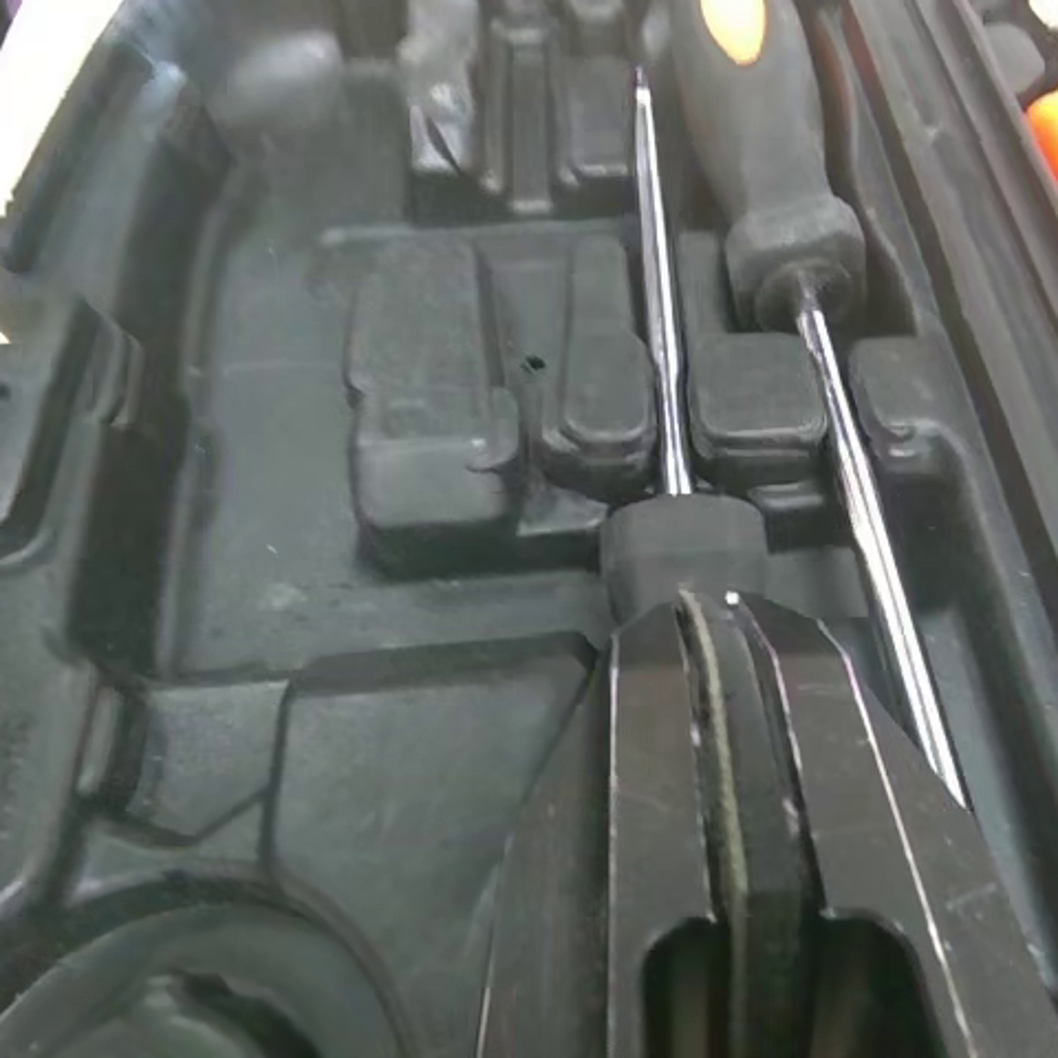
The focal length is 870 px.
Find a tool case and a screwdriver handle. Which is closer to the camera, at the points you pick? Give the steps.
Tool case: at (327, 772), depth ≈ 10.0 cm
Screwdriver handle: at (741, 60), depth ≈ 15.6 cm
Compare the depths: 10.0 < 15.6
Closer: tool case
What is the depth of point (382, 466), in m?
0.12
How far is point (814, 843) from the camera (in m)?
0.06
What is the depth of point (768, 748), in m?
0.07
